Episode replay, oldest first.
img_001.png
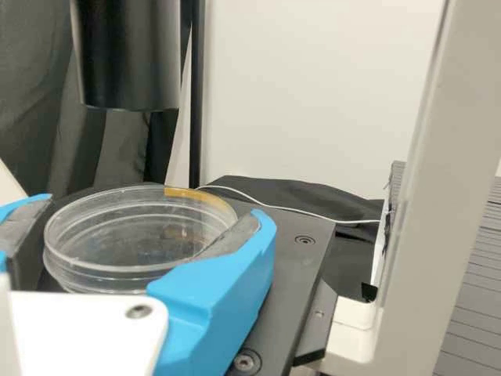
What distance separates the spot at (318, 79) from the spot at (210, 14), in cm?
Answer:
31.4 cm.
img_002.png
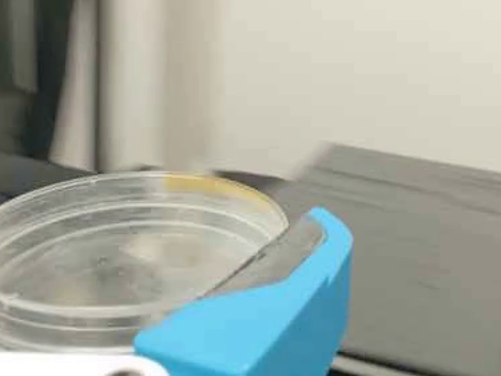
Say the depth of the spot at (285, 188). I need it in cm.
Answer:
61.2 cm.
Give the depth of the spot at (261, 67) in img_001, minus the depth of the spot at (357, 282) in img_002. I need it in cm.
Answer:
46.6 cm.
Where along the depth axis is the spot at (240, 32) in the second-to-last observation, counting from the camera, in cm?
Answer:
86.5 cm.
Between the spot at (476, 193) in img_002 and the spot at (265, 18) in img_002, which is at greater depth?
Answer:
The spot at (265, 18) in img_002.
